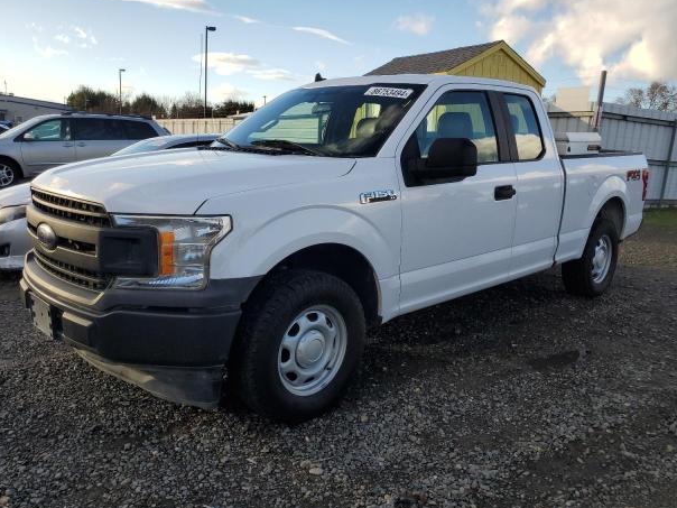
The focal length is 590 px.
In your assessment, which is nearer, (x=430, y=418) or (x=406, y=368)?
(x=430, y=418)

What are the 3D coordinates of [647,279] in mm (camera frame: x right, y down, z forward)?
(3699, 309, 7065)

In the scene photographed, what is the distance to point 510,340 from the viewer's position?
4.75 metres

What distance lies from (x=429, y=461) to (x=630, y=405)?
1521 mm

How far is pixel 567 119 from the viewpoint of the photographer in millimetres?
13724

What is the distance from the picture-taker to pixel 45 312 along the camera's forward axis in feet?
10.3

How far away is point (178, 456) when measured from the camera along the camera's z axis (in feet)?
9.67

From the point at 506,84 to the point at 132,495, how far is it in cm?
401

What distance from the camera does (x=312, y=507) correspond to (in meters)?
2.60

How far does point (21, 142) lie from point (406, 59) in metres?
12.7

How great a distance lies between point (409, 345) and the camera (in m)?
4.53

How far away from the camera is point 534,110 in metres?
5.06

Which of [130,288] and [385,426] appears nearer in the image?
[130,288]

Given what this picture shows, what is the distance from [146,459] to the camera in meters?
2.92

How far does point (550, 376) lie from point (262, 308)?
2.22 metres

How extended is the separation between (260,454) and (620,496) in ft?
5.66

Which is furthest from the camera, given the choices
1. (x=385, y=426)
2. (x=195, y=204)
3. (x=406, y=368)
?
(x=406, y=368)

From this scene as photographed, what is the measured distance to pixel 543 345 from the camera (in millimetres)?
4651

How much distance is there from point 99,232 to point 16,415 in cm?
130

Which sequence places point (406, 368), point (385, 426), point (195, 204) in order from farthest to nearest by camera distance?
point (406, 368) → point (385, 426) → point (195, 204)

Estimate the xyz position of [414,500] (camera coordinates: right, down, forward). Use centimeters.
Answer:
(34, 110, 263)

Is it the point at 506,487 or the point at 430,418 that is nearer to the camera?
the point at 506,487

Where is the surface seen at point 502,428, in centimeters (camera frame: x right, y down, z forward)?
(92, 98, 331)
